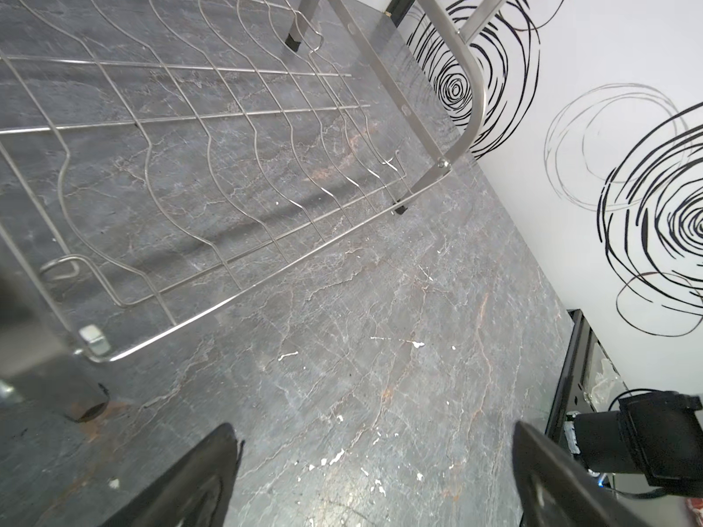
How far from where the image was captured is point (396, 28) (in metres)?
0.623

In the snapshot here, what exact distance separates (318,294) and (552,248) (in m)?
0.560

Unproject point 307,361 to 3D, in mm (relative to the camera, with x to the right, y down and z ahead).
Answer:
(-32, 68, 222)

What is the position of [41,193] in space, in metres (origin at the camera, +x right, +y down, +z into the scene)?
(-0.171, -0.036, 0.180)

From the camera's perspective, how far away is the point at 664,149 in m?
0.438

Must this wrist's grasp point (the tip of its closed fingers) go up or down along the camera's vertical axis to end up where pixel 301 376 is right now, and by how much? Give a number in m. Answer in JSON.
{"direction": "down", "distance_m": 0.024}

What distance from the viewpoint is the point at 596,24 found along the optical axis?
456mm

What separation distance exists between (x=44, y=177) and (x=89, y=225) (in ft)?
0.109

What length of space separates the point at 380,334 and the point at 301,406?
0.092m

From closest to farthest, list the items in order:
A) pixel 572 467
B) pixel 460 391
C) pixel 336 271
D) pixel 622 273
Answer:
pixel 572 467 → pixel 336 271 → pixel 460 391 → pixel 622 273

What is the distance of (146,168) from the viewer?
0.708 ft

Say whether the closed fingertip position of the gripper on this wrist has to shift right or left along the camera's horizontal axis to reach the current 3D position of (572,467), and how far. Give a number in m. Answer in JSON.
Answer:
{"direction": "right", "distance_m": 0.047}

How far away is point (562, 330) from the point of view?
497 mm

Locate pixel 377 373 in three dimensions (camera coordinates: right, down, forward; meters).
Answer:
(0.023, 0.089, 0.251)

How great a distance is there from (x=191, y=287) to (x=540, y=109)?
644 millimetres

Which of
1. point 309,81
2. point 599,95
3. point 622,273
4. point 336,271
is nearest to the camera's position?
point 336,271

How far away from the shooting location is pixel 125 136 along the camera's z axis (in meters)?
0.218

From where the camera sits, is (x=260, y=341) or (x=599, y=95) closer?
(x=260, y=341)

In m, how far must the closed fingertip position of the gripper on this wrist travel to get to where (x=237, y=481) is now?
0.123

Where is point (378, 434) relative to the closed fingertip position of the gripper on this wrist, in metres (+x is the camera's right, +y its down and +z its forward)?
(0.014, 0.073, 0.136)

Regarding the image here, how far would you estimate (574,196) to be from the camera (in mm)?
534

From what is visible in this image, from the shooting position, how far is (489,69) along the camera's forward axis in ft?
1.902

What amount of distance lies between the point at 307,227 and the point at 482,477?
275 millimetres

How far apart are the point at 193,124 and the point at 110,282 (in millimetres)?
137

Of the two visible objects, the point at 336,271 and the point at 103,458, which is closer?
the point at 103,458

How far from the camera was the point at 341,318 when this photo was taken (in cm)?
25.4

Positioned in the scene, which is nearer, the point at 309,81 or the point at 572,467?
the point at 572,467
